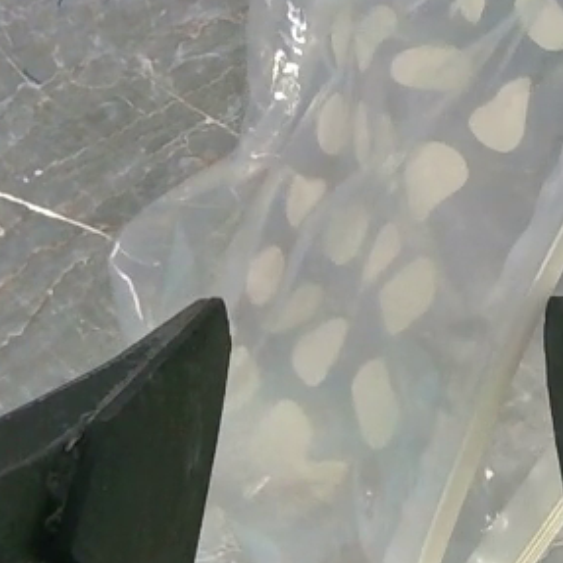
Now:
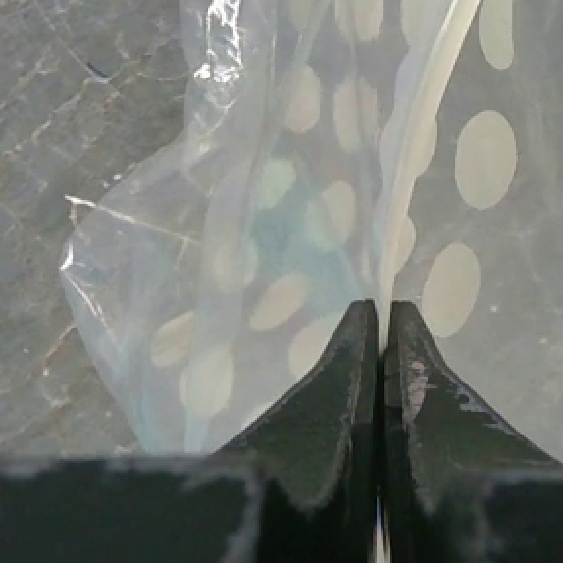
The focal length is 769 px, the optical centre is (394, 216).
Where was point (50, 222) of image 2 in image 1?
out of view
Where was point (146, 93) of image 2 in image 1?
[75, 98]
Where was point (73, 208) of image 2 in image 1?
out of view
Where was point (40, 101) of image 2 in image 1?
out of view
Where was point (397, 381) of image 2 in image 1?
on the gripper
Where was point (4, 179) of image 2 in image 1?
out of view
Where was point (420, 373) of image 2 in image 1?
on the gripper
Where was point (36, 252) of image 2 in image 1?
out of view
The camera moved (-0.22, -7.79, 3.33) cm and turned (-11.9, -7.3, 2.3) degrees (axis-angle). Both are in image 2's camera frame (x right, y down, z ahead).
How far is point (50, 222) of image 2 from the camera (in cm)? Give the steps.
Match in image 1: out of view, so can't triangulate
Estimated depth: about 36.2 cm
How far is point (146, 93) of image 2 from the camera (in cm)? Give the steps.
Match in image 1: (75, 98)
Lens distortion: small
Corrected for the turn = (75, 98) rotated by (11.9, 7.3, -2.3) degrees = (164, -53)
Shift in y = -53 - 93 = -146 px
Pixels from centre = -53 - 216 = -269 px
Depth = (focal length * move down - pixels from centre * move ahead) / shift = (769 * (-7.79) - (-269) * 3.33) / (-146) = (-5990.51 - (-895.77)) / (-146) = -5094.74 / (-146) = 34.9 cm
